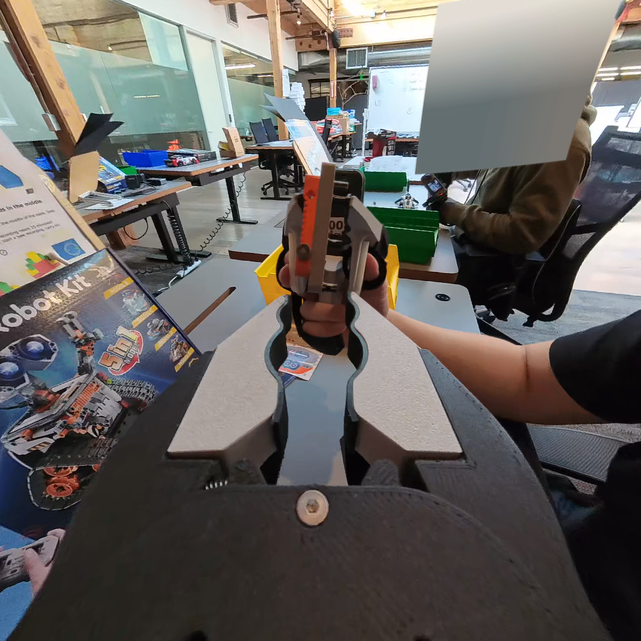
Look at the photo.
* **the point at (18, 33) depth beyond the point at (317, 429):** 150.5 cm
* **the point at (381, 140) camera distance:** 195.0 cm
* **the point at (1, 165) camera depth:** 32.3 cm
* **camera-to-point at (426, 351) distance:** 9.4 cm
* **measured depth of the point at (604, 497):** 27.1 cm
* **the point at (18, 33) → the point at (426, 351) length:** 346.2 cm
* **the point at (317, 298) depth (from camera):** 24.3 cm
